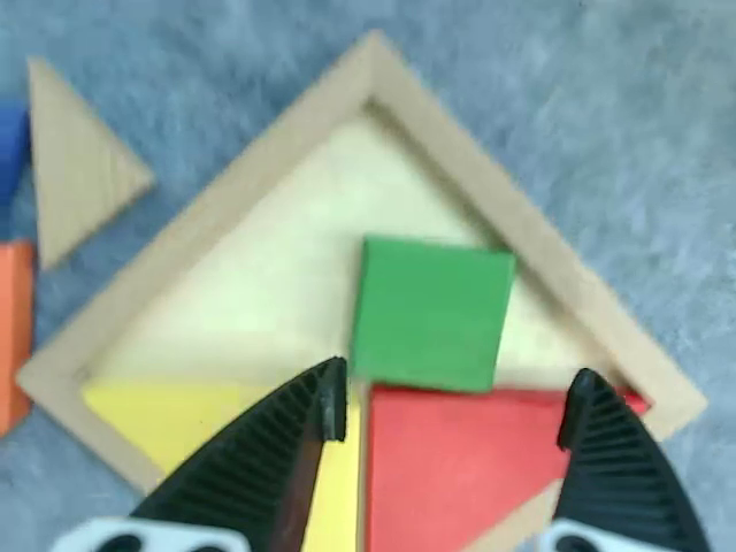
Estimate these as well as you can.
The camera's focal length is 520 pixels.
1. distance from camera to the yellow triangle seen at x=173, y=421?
about 12.7 cm
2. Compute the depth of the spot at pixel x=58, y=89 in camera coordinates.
about 11.1 cm
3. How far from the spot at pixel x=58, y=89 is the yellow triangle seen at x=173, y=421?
about 7.9 cm
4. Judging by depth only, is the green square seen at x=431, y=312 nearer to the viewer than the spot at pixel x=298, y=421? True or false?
false
